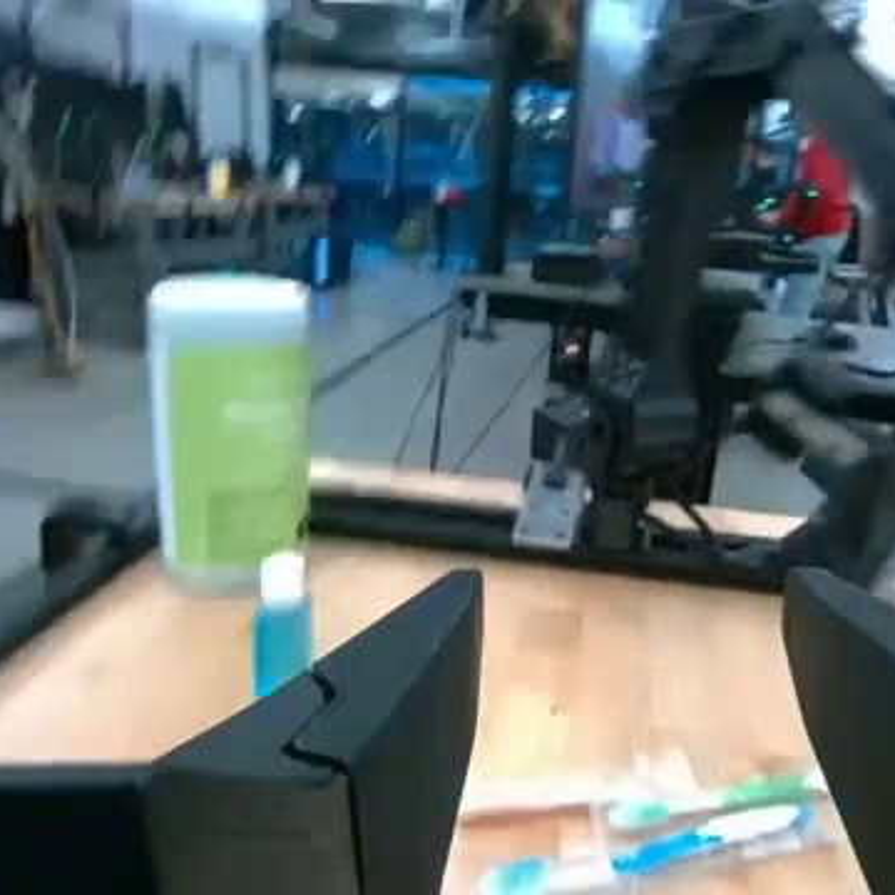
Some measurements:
If y coordinates were measured upward from the bottom edge of the photo, which of the toothbrush at [652, 811] or the small bottle at [282, 637] would have the smaller y?
the toothbrush
If the small bottle at [282, 637] were pulled directly toward the toothbrush at [652, 811], would it move to the right or left in the image?
right
Would the small bottle at [282, 637] have a smaller row number than the toothbrush at [652, 811] in an image array where row 0 is the top?
yes
If tape were laid horizontally from the left edge of the picture, which would it reach only using more tape, the small bottle at [282, 637] or the toothbrush at [652, 811]?
the toothbrush
